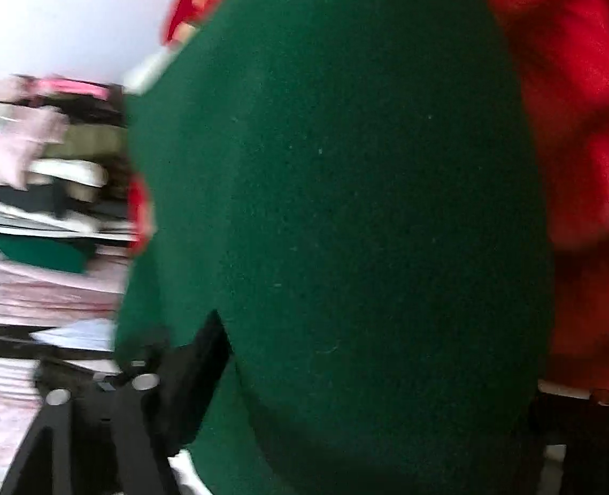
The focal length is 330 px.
Input: camera to point [604, 254] distance pls
Output: ~3.6 inches.
Input: camera to point [596, 340] distance pls
Output: ~3.6 inches.
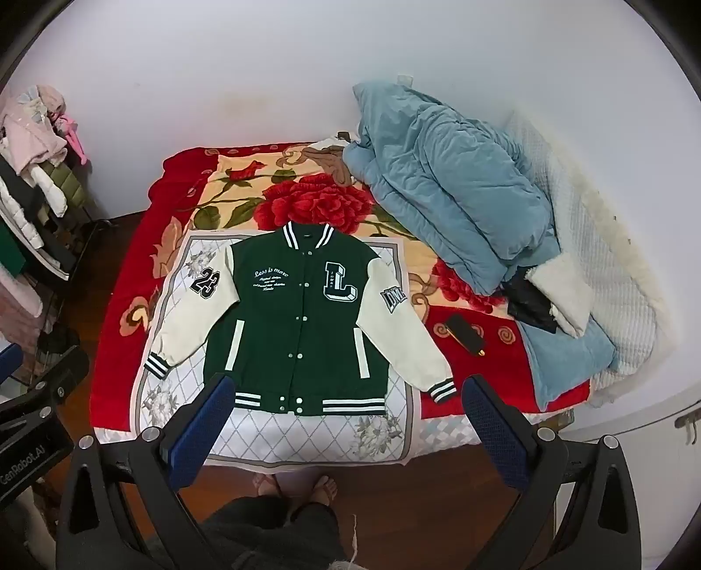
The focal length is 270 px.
Input: camera to point [160, 370] distance pls
Output: ~24.8 inches.
Input: camera to point [401, 238] distance pls
Output: ~37.9 inches.
